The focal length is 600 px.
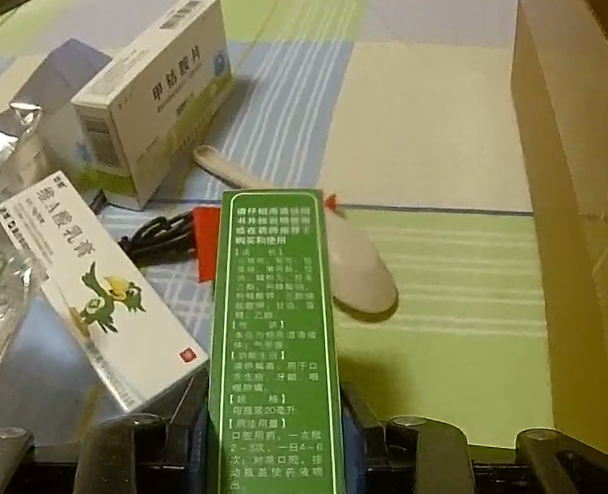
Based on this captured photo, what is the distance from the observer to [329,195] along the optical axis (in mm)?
317

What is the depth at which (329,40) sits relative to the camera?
0.432 m

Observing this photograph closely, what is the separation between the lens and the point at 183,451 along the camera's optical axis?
0.316 feet

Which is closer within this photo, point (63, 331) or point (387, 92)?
point (63, 331)

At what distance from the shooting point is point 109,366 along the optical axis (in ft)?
0.712

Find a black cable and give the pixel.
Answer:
[160, 233]

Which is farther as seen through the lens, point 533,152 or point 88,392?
point 533,152

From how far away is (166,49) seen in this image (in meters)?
0.303

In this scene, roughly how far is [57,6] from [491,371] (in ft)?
1.716

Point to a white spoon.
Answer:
(354,263)

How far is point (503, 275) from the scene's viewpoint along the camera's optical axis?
10.74 inches

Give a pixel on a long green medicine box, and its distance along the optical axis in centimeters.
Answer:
[274, 322], 13.4 centimeters

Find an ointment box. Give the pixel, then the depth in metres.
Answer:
(97, 289), 0.235 metres

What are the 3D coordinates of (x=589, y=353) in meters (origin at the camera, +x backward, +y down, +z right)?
(-0.180, 0.035, 0.094)

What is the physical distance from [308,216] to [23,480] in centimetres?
9.7

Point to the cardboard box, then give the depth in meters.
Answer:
[597,175], 0.178 meters

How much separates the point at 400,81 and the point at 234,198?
264mm

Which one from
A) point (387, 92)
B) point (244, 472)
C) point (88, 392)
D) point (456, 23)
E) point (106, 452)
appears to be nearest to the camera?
point (106, 452)

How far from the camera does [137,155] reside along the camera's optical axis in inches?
11.90

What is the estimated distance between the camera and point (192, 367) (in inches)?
8.67

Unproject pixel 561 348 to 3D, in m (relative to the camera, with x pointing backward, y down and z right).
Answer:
(-0.218, 0.039, 0.101)

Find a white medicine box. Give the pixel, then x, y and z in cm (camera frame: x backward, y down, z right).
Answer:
[160, 79], at (-30.4, -8.9, -7.5)

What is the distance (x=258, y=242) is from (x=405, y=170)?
197 mm
